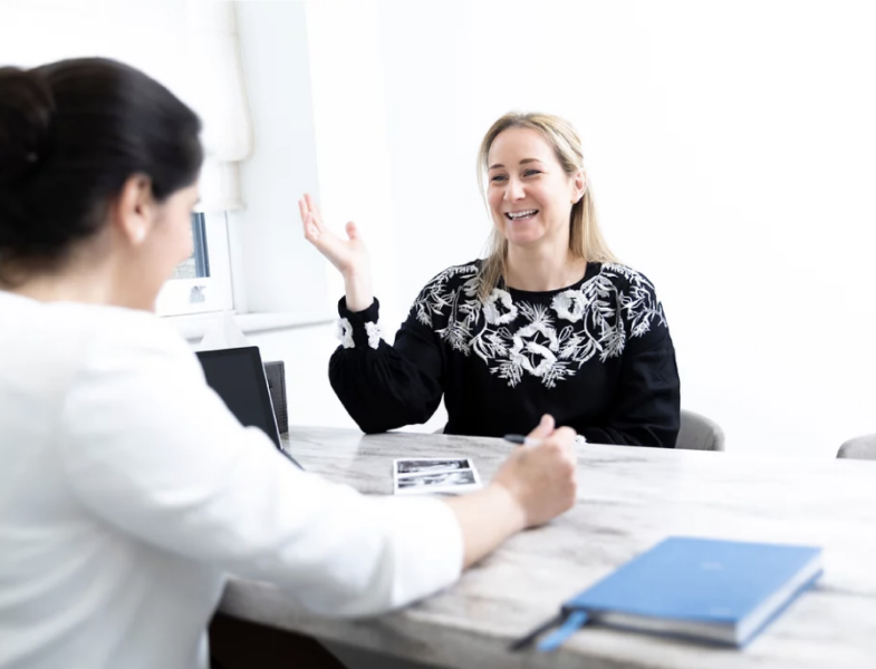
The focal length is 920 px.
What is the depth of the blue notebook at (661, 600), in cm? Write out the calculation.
Opposite edges: (537, 646), (820, 549)
True size across the line of sight ≈ 29.7 cm
Size in the image = √((820 − 537)² + (646 − 549)²) = 299 px
Depth = focal length × true size / size in the image = 920 × 29.7 / 299 = 91.4 cm
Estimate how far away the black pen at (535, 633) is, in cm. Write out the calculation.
Opposite edges: (510, 650), (563, 615)
True size across the line of sight ≈ 6.2 cm
Size in the image = √((563 − 510)² + (650 − 615)²) = 64 px
Depth = focal length × true size / size in the image = 920 × 6.2 / 64 = 89.1 cm
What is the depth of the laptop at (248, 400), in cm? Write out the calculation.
Opposite edges: (256, 346), (299, 467)
True size across the line of sight ≈ 25.9 cm
Size in the image = √((299 − 256)² + (467 − 346)²) = 128 px
Depth = focal length × true size / size in the image = 920 × 25.9 / 128 = 186.2 cm
